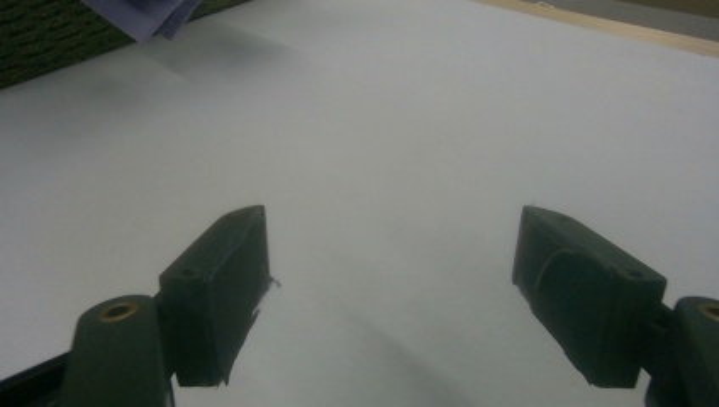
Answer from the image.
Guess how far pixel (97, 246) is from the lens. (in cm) Approximately 19.0 centimetres
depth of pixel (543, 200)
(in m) Approximately 0.200 metres
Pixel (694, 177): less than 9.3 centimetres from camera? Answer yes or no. No
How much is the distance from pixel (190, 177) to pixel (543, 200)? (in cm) Approximately 20.5 centimetres
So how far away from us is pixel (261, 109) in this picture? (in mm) Approximately 272 millimetres
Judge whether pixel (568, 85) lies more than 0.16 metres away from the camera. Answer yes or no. Yes
